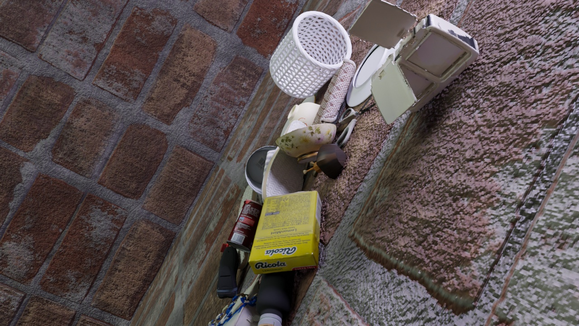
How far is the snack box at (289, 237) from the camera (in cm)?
79.4
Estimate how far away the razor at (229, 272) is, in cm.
108.5
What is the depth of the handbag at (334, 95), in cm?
105.0
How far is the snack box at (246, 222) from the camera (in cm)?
108.3
